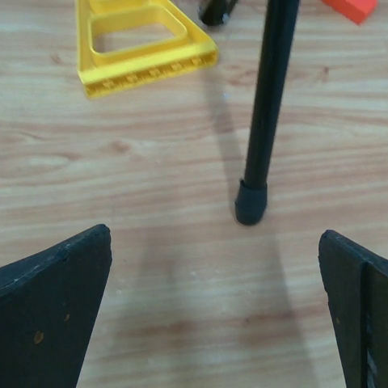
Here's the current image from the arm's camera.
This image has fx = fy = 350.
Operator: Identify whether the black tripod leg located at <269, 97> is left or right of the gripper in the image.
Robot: right
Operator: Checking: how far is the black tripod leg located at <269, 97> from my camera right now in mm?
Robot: 160
